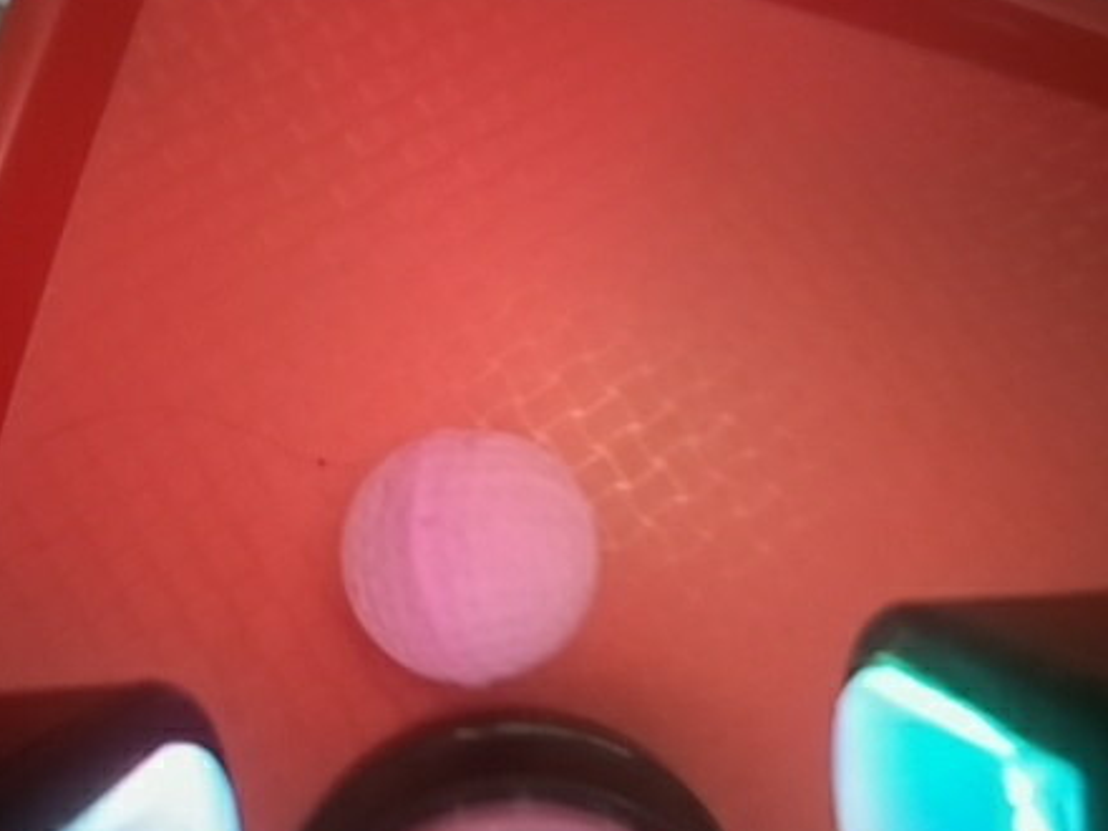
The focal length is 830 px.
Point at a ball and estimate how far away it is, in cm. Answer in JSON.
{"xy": [472, 532], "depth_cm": 12.5}
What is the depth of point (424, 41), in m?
0.169
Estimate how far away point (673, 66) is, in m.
0.173
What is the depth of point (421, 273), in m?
0.163
